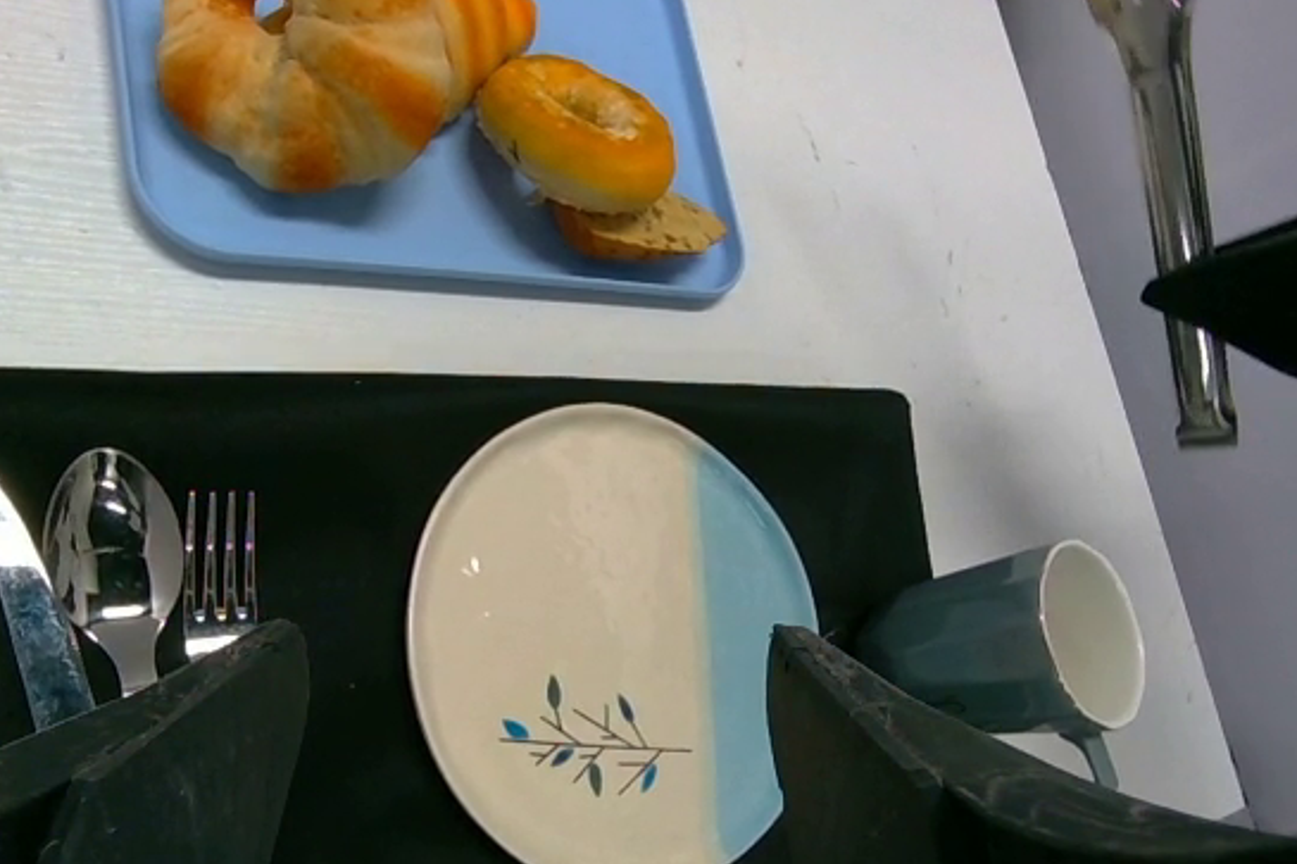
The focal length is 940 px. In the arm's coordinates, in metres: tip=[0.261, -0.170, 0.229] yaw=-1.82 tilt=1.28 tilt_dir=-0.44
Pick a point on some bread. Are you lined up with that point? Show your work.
Bread: at (331, 96)
Going straight down, the gripper lands at: (234, 757)
Gap right in the picture ≈ -0.006 m (measured parallel to the ground, though from here the point appears right of the landing spot)
Gap up in the picture ≈ 0.232 m
Picture right, in the arm's axes = (cos(yaw), sin(yaw)) = (cos(-1.82), sin(-1.82)) = (-0.247, -0.969)
Picture up, in the arm's axes = (-sin(yaw), cos(yaw)) = (0.969, -0.247)
Move = gap right × picture right + gap up × picture up = -0.006 × (-0.247, -0.969) + 0.232 × (0.969, -0.247) = (0.226, -0.051) m
Target = tip + move = (0.261, -0.170) + (0.226, -0.051) = (0.487, -0.221) m
Distance to move = √(0.226² + (-0.051)²) = 0.232 m
Lined up (within 0.02 m)? 0.232 ≥ 0.02, so no
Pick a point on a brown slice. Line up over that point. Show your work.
Brown slice: at (674, 227)
Going straight down, the gripper lands at: (234, 757)
Gap right in the picture ≈ 0.173 m
Gap up in the picture ≈ 0.265 m
Picture right, in the arm's axes = (cos(yaw), sin(yaw)) = (cos(-1.82), sin(-1.82)) = (-0.247, -0.969)
Picture up, in the arm's axes = (-sin(yaw), cos(yaw)) = (0.969, -0.247)
Move = gap right × picture right + gap up × picture up = 0.173 × (-0.247, -0.969) + 0.265 × (0.969, -0.247) = (0.214, -0.233) m
Target = tip + move = (0.261, -0.170) + (0.214, -0.233) = (0.475, -0.403) m
Distance to move = √(0.214² + (-0.233)²) = 0.316 m
Lined up to begin with (within 0.02 m)? 0.316 ≥ 0.02, so no
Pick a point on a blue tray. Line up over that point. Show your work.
Blue tray: at (448, 222)
Going straight down, the gripper lands at: (234, 757)
Gap right in the picture ≈ 0.064 m
Gap up in the picture ≈ 0.241 m
Picture right, in the arm's axes = (cos(yaw), sin(yaw)) = (cos(-1.82), sin(-1.82)) = (-0.247, -0.969)
Picture up, in the arm's axes = (-sin(yaw), cos(yaw)) = (0.969, -0.247)
Move = gap right × picture right + gap up × picture up = 0.064 × (-0.247, -0.969) + 0.241 × (0.969, -0.247) = (0.218, -0.122) m
Target = tip + move = (0.261, -0.170) + (0.218, -0.122) = (0.479, -0.292) m
Distance to move = √(0.218² + (-0.122)²) = 0.250 m
Lined up to begin with (within 0.02 m)? 0.250 ≥ 0.02, so no
